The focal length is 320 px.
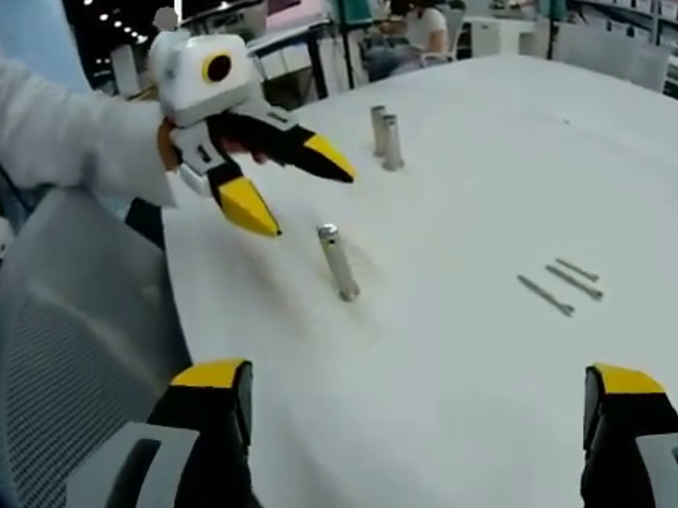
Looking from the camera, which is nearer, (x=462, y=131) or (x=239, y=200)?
(x=239, y=200)

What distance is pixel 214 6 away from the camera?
3.64 m

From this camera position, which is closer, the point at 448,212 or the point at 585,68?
the point at 448,212

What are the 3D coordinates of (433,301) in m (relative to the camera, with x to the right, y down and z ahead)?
(0.067, 0.035, 0.220)

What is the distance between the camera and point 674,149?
0.28 metres

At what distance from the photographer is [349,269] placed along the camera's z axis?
227 mm

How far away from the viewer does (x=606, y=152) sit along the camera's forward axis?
30.5 cm

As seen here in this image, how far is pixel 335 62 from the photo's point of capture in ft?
6.26

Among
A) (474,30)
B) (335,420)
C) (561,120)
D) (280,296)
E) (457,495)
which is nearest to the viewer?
(457,495)

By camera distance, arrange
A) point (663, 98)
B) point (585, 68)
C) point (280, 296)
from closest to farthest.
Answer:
1. point (280, 296)
2. point (663, 98)
3. point (585, 68)

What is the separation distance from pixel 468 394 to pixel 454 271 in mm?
102

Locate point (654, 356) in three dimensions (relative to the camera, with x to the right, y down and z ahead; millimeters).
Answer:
(206, 79, 126)

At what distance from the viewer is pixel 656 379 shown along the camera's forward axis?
11.6 cm

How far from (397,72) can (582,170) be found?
6.498ft

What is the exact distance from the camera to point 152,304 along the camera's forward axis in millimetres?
292

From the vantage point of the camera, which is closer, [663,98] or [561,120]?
[561,120]

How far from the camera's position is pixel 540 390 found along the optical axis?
0.15 m

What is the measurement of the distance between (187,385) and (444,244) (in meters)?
0.23

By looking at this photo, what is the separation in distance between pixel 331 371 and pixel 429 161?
279mm

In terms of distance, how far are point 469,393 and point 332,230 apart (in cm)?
13.2

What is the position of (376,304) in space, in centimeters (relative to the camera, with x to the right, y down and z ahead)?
(2.7, 3.7, 23.2)

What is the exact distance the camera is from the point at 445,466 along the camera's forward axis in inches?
5.42

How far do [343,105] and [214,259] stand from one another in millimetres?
438
